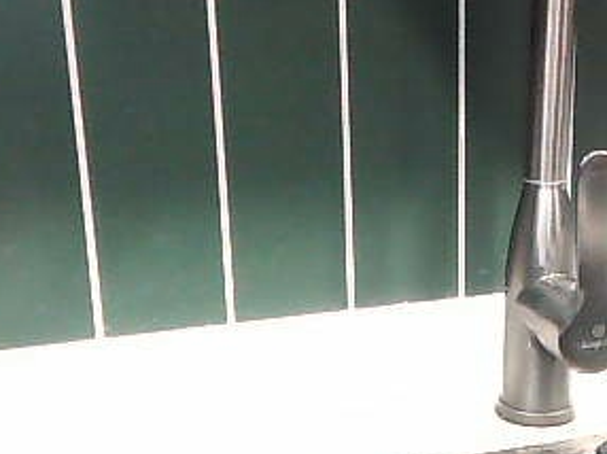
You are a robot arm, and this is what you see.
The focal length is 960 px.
**Question:** The faucet @ (552, 198) to the point at (586, 355), how far? A rough figure will do.
**Answer:** Roughly 4 inches in a straight line.

**Question:** please estimate depth for the faucet @ (552, 198)
A rough figure will do.
**Answer:** Depth: 21 inches.

**Question:** Can you measure the point at (489, 168) to the point at (355, 43)? A rough figure will do.
**Answer:** approx 5 inches

**Question:** Need depth of the point at (489, 168) from the camera. A rough figure will do.
**Answer:** It's 24 inches away.

**Question:** Less than 30 inches between the lens and the point at (247, 380)?
**Answer:** yes

**Question:** Estimate depth: the point at (586, 355). A rough figure will do.
**Answer:** The depth is 19 inches.

**Question:** Give me the depth of the point at (355, 43). A rough figure will do.
**Answer:** About 22 inches from the camera.

**Question:** Is the gap between the camera and the point at (85, 391) smaller than 15 inches?
**Answer:** no

